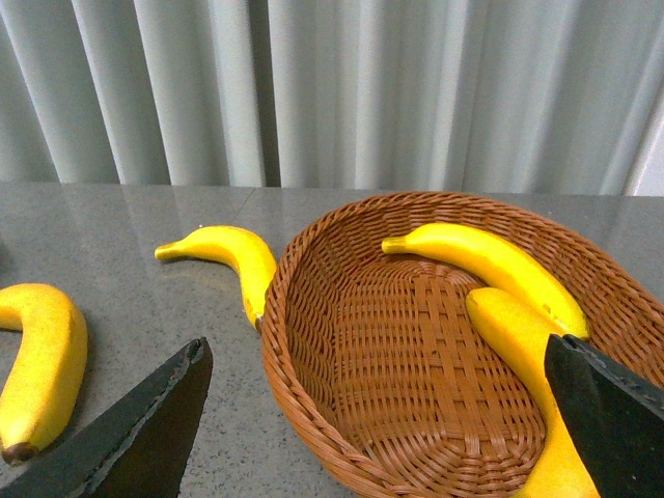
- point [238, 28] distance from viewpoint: 53.8 centimetres.
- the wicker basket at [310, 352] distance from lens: 28.6 centimetres.
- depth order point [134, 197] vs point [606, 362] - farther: Point [134, 197].
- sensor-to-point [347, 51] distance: 55.9 centimetres.
